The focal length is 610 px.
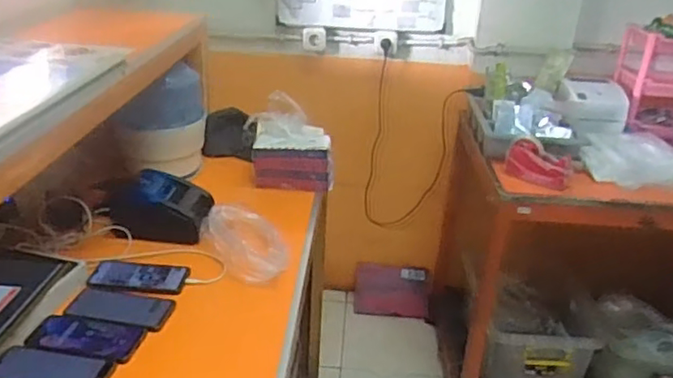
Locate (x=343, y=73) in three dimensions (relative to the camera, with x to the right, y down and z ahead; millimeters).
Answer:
(24, -404, 2122)

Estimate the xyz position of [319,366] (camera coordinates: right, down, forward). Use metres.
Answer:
(-0.058, 0.619, 2.120)

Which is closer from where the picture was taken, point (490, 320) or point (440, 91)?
point (490, 320)

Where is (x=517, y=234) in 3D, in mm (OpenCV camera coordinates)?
(529, 134, 1773)

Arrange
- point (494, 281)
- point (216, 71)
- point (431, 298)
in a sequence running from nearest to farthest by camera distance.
point (494, 281) < point (216, 71) < point (431, 298)

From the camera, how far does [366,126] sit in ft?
7.094

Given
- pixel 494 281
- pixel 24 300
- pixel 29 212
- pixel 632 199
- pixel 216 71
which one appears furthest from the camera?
pixel 216 71

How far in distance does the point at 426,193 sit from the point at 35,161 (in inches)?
60.93

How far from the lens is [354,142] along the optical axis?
7.250 ft

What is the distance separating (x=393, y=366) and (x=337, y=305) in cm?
39.7

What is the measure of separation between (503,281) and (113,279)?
114.1 centimetres

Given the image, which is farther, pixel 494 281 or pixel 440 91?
pixel 440 91

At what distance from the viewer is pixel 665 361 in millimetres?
1812

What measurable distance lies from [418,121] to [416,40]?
0.272 m

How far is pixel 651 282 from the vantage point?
1.975 meters

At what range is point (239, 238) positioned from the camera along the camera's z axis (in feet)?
3.871

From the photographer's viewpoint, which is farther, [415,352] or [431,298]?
[431,298]

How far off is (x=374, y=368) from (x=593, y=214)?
94.1 cm

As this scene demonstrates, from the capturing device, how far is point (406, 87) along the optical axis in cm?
207.0

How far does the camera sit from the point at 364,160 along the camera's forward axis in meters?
2.197

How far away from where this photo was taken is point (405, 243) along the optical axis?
236.2 centimetres

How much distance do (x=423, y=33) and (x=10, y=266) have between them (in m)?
1.434

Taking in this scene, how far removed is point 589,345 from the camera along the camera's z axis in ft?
5.826
